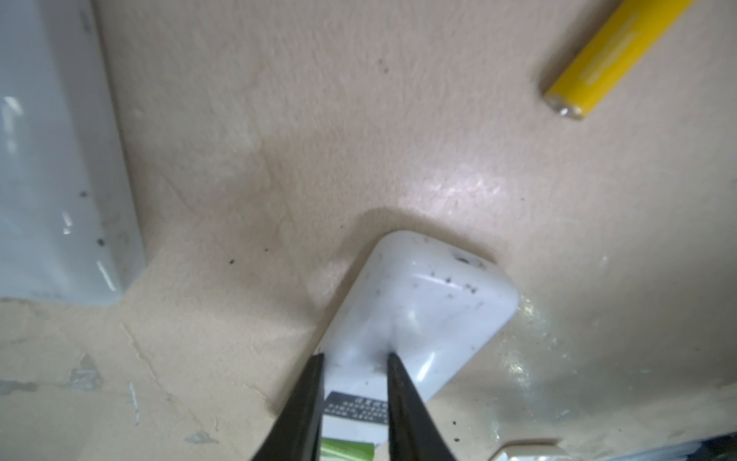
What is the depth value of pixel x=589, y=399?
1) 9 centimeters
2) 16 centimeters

2) 16 centimeters

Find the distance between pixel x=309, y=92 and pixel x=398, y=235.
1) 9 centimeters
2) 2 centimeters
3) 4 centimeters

3) 4 centimeters

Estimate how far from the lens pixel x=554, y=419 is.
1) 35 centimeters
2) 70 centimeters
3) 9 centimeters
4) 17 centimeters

4) 17 centimeters

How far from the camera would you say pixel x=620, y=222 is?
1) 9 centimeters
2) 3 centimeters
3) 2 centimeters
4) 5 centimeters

1) 9 centimeters

